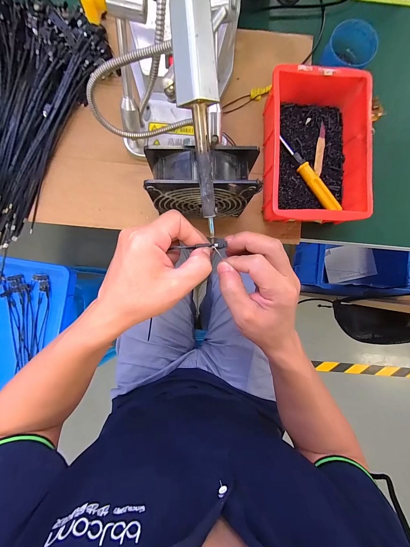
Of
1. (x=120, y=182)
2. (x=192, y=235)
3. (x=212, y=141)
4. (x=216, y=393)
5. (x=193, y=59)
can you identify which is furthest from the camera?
(x=216, y=393)

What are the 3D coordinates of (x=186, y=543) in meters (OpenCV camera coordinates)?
(-0.013, 0.186, 0.161)

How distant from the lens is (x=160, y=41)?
20.3 centimetres

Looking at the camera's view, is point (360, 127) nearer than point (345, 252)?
Yes

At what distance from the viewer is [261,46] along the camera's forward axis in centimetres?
35.8

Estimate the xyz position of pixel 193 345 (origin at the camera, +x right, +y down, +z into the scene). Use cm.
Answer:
(-2.6, 16.7, 53.9)

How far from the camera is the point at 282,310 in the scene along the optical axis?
0.776ft

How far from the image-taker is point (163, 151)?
0.245m

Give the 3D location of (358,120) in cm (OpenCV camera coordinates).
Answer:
(21.0, -21.0, 31.9)

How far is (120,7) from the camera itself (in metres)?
0.206

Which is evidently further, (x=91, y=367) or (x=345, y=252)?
(x=345, y=252)

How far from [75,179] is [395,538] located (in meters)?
0.551

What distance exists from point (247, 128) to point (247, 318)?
0.975ft

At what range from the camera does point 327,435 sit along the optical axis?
1.025 ft

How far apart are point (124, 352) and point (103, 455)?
218 millimetres

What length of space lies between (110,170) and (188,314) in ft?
1.077

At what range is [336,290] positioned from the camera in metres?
0.772

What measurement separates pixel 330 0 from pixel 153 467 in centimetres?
69.5

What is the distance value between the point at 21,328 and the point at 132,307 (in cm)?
58.1

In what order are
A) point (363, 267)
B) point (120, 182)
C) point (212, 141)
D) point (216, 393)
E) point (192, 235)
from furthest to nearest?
point (363, 267), point (216, 393), point (120, 182), point (212, 141), point (192, 235)

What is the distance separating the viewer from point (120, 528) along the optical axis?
187mm

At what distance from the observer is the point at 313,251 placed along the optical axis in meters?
0.828

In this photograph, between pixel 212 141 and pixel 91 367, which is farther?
pixel 212 141
